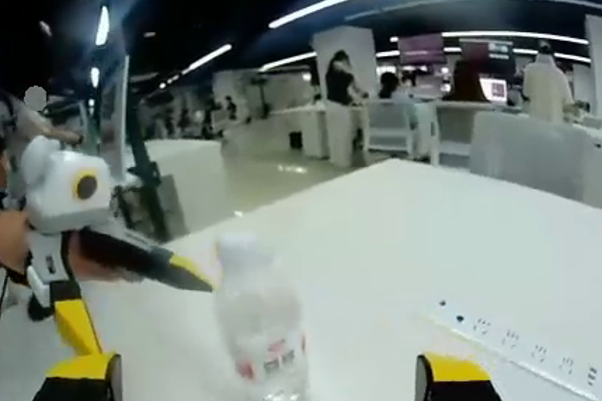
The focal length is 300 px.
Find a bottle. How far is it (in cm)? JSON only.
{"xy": [256, 303], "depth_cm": 17.3}
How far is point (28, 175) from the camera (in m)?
0.188
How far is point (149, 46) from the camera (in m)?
4.223
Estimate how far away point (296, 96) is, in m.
5.020
